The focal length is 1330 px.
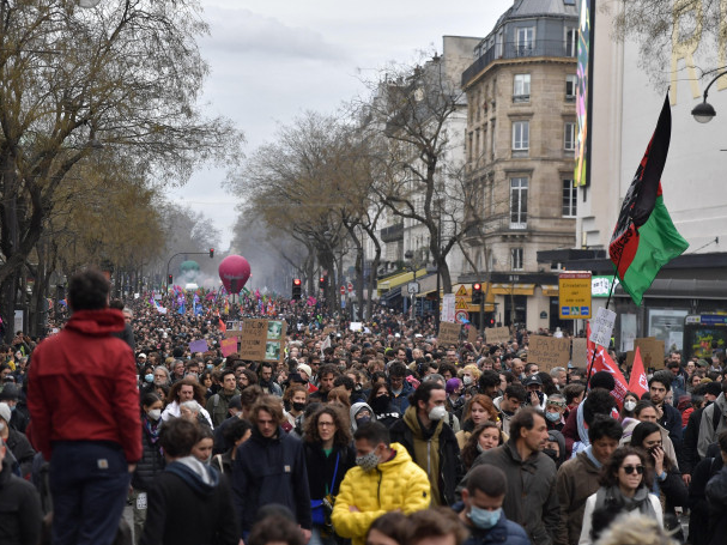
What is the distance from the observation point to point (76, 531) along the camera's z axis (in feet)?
19.4

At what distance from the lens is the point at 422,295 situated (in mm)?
78163

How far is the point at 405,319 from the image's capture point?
71772 millimetres

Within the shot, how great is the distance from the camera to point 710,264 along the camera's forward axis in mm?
41759

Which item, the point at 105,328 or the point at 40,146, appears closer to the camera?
the point at 105,328

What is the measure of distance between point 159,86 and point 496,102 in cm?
4570

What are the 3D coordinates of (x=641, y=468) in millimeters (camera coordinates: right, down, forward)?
(1514, 1071, 7288)

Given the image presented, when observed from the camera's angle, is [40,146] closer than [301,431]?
No

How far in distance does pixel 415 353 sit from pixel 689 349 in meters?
9.83

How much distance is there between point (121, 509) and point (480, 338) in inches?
1639

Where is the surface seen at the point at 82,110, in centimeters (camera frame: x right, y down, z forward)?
(-562, -323, 2640)

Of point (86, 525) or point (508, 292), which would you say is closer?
point (86, 525)

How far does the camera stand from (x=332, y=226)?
7140 centimetres

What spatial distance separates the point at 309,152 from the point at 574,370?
170 ft

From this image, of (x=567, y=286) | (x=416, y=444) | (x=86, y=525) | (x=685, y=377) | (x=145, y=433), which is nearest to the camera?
(x=86, y=525)

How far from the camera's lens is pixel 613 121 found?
54324mm

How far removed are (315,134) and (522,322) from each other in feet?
47.5

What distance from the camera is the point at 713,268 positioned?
4308cm

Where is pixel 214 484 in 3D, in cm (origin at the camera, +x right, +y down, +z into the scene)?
(-75, 107, 669)

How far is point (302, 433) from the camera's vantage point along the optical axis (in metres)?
9.50

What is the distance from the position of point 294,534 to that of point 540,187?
210 ft

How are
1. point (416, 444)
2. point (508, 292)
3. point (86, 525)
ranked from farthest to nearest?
point (508, 292)
point (416, 444)
point (86, 525)

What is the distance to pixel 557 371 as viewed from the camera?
18.1 m
